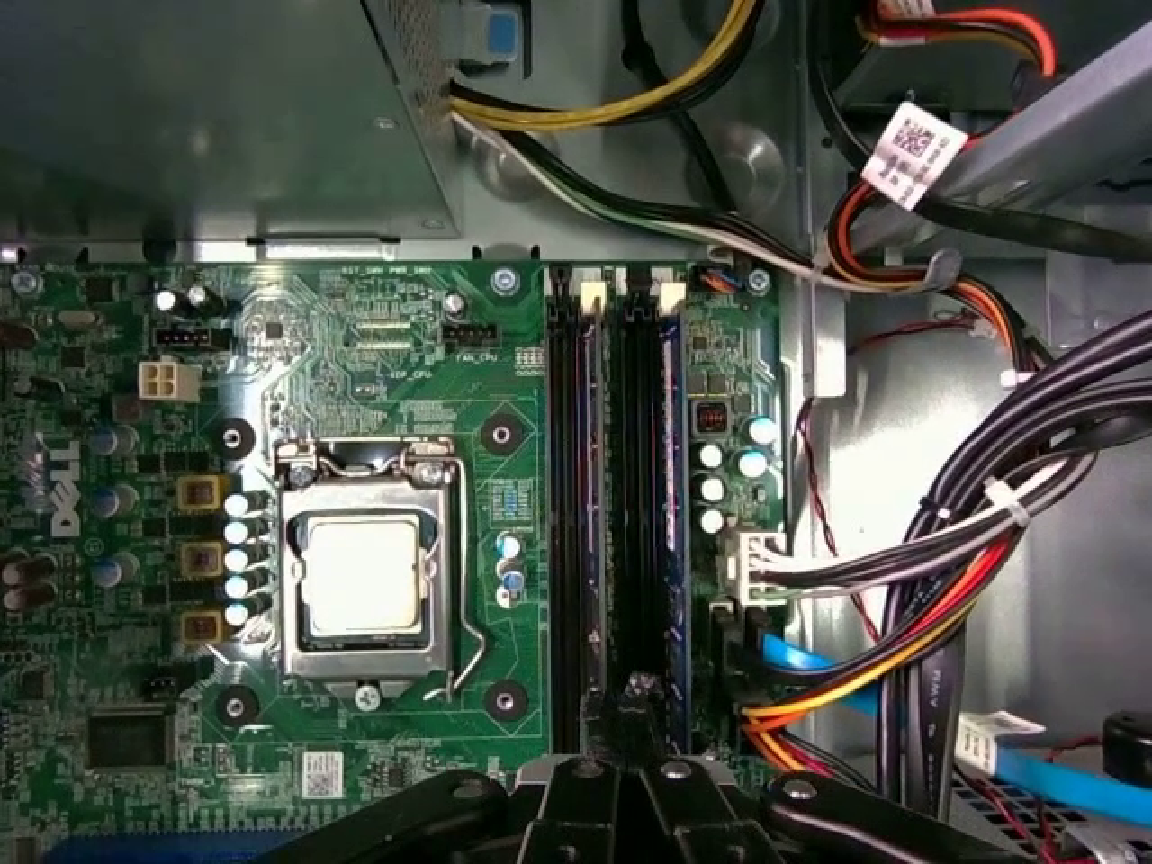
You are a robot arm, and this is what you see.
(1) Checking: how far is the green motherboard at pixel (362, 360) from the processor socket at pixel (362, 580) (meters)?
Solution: 0.06 m
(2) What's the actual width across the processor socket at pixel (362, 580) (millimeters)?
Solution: 31 mm
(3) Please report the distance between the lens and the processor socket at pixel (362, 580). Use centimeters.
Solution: 19 cm
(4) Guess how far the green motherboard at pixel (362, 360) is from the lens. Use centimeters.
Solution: 20 cm
